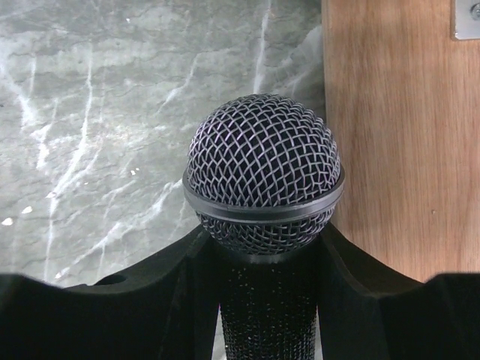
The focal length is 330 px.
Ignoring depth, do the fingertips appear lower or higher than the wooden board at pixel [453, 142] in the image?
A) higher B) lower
B

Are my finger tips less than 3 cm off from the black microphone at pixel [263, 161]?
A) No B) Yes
A

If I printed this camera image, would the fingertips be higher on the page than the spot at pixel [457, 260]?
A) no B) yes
B

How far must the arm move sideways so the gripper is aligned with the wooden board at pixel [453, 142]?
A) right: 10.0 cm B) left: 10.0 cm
A

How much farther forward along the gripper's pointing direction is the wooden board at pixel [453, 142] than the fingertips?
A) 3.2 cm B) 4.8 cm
B

